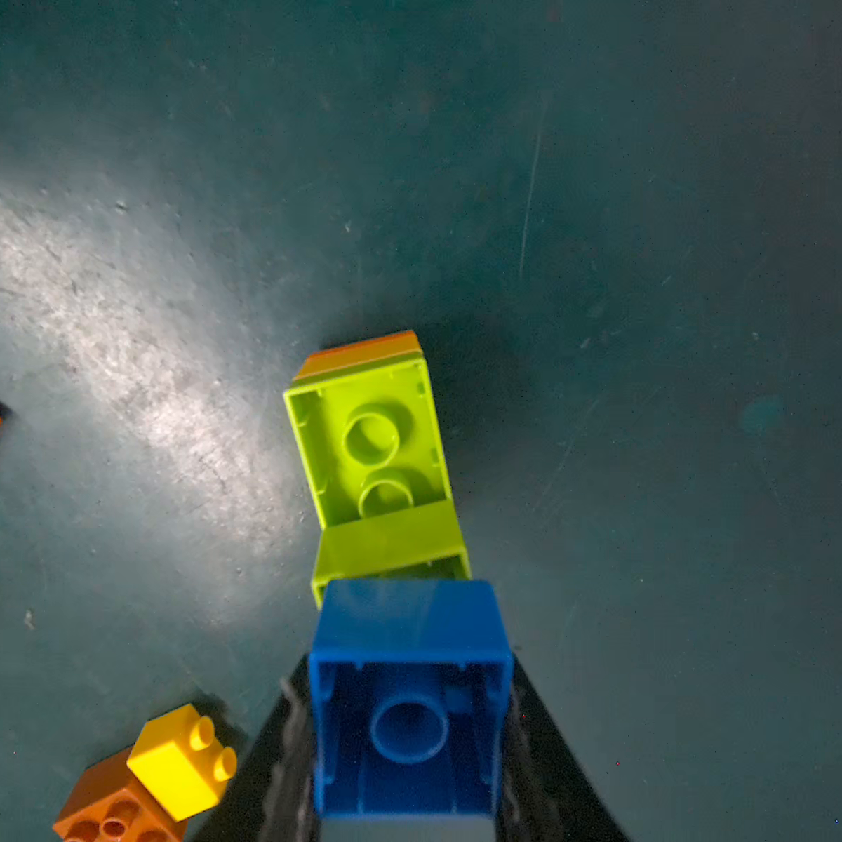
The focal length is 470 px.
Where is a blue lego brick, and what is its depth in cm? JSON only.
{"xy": [410, 653], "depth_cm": 7.3}
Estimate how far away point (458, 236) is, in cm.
13.9
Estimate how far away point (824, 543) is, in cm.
17.5
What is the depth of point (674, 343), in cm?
15.1
